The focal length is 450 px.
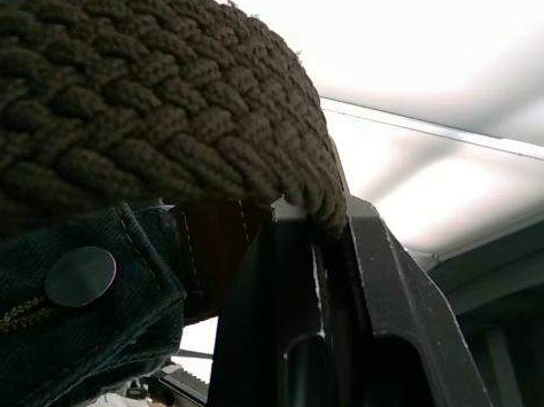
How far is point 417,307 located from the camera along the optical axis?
65 millimetres

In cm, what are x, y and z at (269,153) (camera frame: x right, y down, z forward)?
(0.0, -0.7, 6.2)

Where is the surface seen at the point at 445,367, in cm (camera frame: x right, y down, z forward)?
(2.3, 2.1, 6.0)

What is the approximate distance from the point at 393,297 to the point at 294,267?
0.015m

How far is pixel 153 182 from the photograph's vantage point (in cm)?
5.6

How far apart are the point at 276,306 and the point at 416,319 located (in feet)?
0.064

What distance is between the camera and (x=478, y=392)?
0.058m

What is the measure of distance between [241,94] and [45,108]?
0.98 inches

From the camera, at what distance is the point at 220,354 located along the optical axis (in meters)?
0.065

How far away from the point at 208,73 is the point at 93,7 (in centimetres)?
1.8

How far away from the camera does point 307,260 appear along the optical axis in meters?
0.070

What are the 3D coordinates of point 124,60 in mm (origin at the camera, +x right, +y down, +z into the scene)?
(-19, -18, 57)

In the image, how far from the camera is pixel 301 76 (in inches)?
2.87

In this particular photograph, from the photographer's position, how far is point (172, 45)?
0.195ft

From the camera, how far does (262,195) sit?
0.061 metres

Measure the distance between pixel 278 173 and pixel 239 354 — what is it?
2.6cm

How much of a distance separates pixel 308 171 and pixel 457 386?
34 mm

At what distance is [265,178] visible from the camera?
0.061m
